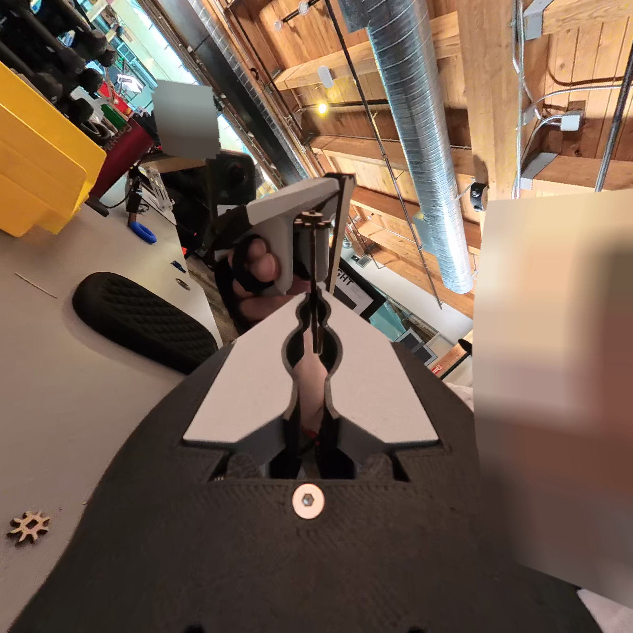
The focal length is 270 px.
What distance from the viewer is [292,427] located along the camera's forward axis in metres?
0.075

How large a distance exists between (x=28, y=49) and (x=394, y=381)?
1.108 metres

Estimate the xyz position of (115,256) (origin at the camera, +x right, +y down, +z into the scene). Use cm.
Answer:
(-31.4, -9.3, 41.6)

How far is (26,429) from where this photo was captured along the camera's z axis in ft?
0.515

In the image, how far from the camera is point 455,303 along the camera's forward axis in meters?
4.835

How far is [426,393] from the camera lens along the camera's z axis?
0.076 meters

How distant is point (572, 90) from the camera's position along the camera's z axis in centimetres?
204.4

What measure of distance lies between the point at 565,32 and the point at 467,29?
752 mm

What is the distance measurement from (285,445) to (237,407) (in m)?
0.018

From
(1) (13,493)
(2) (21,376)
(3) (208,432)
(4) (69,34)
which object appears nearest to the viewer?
(3) (208,432)

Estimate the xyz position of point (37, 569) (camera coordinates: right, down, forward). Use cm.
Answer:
(-12.7, 11.5, 12.0)

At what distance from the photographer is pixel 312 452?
12.72 inches

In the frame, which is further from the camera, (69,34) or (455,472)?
(69,34)

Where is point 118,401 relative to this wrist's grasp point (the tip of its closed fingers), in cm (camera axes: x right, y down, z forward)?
(-16.4, 8.5, 6.8)

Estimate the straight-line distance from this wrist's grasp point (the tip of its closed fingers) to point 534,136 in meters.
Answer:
3.530

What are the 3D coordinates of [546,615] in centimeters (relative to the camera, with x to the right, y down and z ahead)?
(3.3, 4.3, 3.8)

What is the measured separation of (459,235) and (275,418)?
12.683ft

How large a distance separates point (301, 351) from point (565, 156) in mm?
3594

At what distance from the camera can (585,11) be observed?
153.0cm

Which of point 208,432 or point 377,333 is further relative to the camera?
point 377,333

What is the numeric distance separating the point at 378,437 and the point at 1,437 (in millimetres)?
207

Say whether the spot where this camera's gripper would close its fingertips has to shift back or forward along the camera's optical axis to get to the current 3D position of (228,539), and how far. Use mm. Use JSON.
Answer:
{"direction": "back", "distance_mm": 107}

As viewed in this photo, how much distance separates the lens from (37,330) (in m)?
0.211

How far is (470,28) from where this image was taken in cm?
178.9

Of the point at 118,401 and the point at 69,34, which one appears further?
the point at 69,34

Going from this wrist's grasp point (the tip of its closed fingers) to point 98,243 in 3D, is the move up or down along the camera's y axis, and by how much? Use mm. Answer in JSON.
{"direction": "up", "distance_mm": 98}

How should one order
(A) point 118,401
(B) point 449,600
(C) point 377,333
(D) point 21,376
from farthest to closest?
(A) point 118,401 > (D) point 21,376 > (C) point 377,333 > (B) point 449,600
